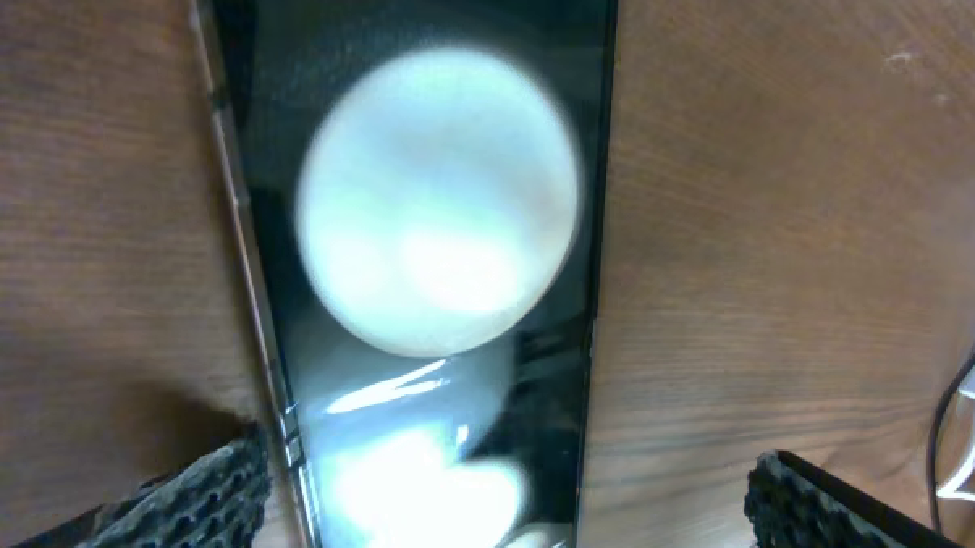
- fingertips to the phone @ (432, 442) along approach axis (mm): 16
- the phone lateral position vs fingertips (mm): left by 17
